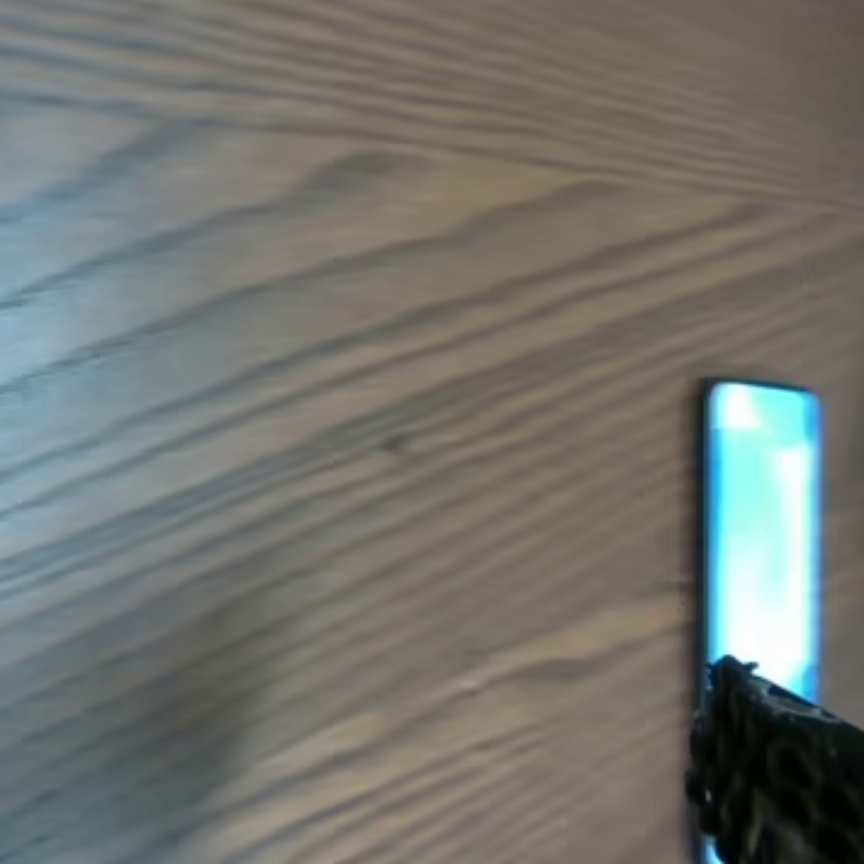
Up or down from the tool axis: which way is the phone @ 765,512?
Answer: Down
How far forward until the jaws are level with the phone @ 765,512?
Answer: ~15.5 centimeters
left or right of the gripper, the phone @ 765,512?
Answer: Right
